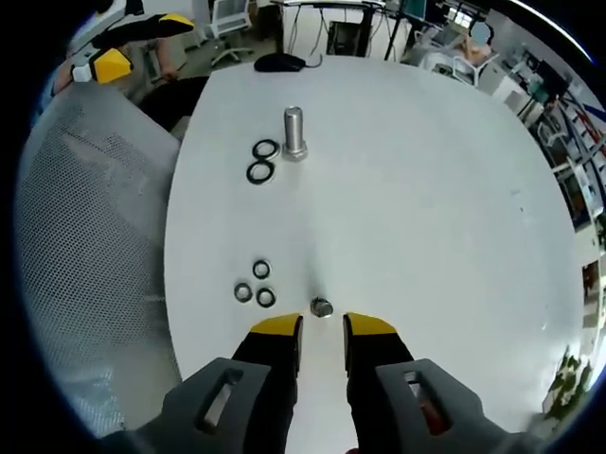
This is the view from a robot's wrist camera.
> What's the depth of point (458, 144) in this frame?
277 mm
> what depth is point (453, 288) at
186 mm
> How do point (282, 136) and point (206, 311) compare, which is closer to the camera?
Point (206, 311)
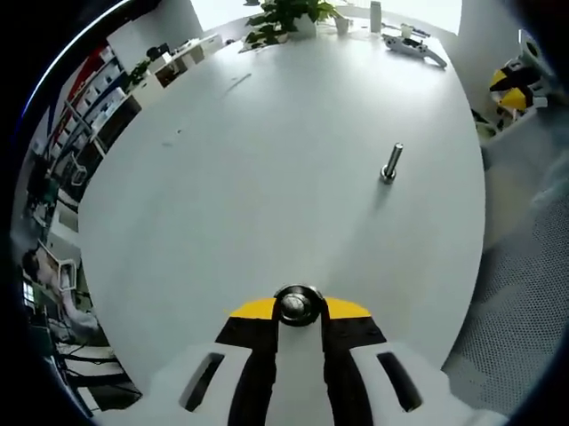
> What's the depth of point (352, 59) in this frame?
370 mm
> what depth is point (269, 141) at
267 mm
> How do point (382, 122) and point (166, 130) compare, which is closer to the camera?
Point (382, 122)
